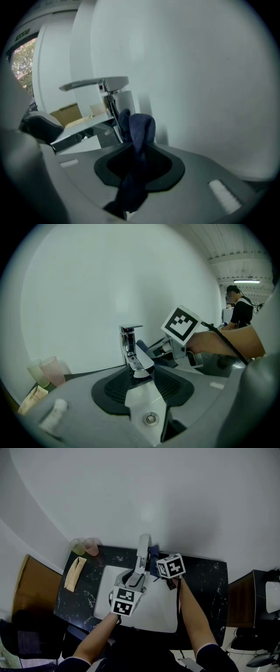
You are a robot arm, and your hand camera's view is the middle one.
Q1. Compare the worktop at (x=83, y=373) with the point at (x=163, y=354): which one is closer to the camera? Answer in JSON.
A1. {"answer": "point at (x=163, y=354)"}

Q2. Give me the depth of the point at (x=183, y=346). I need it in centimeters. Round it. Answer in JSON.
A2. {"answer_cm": 13}

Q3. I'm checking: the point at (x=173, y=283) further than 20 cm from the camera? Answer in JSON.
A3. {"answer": true}

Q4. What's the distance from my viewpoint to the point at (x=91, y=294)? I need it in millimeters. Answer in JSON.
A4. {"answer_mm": 179}

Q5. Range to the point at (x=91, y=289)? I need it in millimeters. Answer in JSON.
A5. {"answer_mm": 174}

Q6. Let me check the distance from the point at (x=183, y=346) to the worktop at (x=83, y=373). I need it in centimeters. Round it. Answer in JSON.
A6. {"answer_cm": 36}

